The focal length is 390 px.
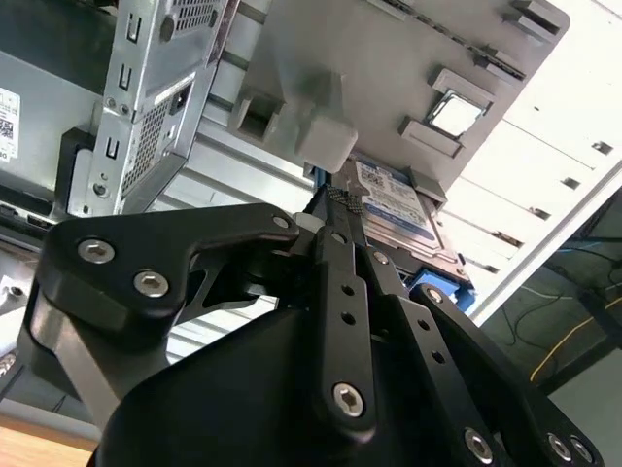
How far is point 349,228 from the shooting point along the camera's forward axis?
13.8cm

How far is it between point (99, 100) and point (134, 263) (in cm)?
15.7

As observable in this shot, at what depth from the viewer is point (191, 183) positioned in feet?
1.288

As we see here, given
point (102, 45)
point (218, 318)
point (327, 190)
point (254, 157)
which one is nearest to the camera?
point (327, 190)

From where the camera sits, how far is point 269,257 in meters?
0.108

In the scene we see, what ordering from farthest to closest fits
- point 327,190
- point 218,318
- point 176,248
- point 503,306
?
point 503,306
point 218,318
point 327,190
point 176,248

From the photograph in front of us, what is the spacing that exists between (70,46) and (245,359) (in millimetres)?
237

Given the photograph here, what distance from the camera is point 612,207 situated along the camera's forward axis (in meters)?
1.247

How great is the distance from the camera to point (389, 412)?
0.242 ft

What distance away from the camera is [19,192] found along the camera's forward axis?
222 millimetres

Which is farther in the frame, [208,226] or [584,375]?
[584,375]

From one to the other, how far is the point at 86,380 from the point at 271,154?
32.2 cm

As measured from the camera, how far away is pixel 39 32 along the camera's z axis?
8.55 inches

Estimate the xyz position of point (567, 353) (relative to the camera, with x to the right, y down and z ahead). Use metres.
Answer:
(1.123, 0.531, 1.660)

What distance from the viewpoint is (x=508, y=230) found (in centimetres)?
40.7

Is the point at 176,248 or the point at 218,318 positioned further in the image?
the point at 218,318

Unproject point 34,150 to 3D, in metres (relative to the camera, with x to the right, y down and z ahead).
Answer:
(-0.151, -0.045, 0.209)

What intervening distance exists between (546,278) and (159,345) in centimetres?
163.2

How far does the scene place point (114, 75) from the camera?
0.572 ft

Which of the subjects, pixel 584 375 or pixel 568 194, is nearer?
pixel 568 194

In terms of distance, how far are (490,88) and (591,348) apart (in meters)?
1.796

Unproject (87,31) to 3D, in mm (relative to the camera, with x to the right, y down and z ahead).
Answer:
(-146, -132, 252)

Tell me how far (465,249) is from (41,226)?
0.384 m
